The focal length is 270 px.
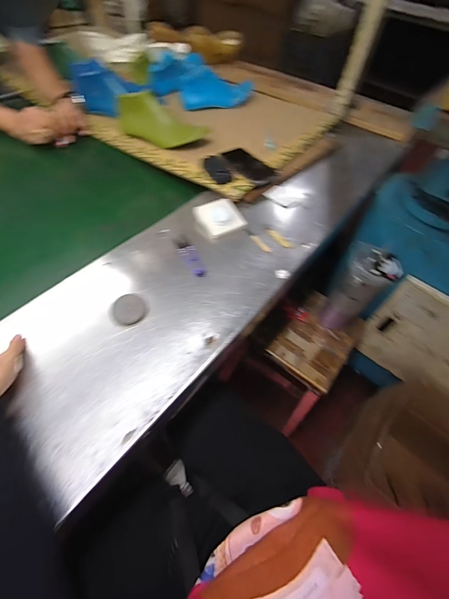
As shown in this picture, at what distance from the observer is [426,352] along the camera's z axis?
2.606 feet

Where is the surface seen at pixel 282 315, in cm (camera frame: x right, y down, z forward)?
(16.1, 4.5, 76.1)

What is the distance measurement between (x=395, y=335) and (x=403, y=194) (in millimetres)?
409

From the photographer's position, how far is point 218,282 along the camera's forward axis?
0.501m

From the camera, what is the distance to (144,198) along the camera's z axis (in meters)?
0.672

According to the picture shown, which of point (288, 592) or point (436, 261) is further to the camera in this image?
point (436, 261)

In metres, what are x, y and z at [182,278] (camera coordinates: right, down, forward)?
(-0.077, -0.039, 0.505)

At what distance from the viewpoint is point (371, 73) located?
106.8 centimetres

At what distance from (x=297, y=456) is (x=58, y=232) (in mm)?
673

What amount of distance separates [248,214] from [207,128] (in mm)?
321

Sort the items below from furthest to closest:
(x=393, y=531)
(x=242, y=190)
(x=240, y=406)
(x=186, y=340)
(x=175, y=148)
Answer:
(x=175, y=148) > (x=242, y=190) > (x=240, y=406) > (x=186, y=340) > (x=393, y=531)

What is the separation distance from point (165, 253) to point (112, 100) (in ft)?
2.012

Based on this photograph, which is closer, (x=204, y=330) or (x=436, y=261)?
(x=204, y=330)

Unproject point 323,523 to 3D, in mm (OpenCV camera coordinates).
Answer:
(89, 202, 248)

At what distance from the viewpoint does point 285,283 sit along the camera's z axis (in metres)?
0.518

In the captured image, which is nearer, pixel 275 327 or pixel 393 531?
pixel 393 531

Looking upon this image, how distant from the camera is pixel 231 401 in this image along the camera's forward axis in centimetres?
49.8

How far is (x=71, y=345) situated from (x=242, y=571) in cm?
35.8

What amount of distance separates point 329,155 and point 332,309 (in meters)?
0.454

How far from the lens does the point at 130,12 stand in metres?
1.075

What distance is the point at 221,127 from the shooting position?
76.5cm

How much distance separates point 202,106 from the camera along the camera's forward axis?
2.886 ft

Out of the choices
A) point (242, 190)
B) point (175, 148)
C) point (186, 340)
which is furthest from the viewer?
point (175, 148)
